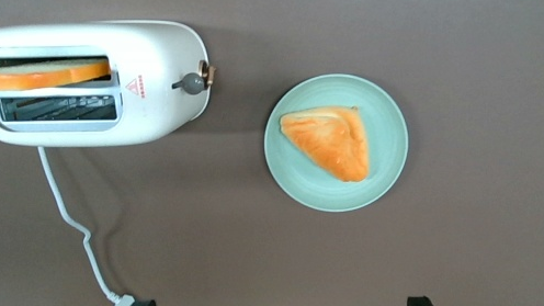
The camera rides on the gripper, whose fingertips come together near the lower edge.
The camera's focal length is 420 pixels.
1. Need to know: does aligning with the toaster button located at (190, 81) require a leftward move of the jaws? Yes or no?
Yes
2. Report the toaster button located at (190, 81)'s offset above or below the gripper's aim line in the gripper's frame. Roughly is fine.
Up: 87 mm
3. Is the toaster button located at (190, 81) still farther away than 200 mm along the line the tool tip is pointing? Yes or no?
Yes
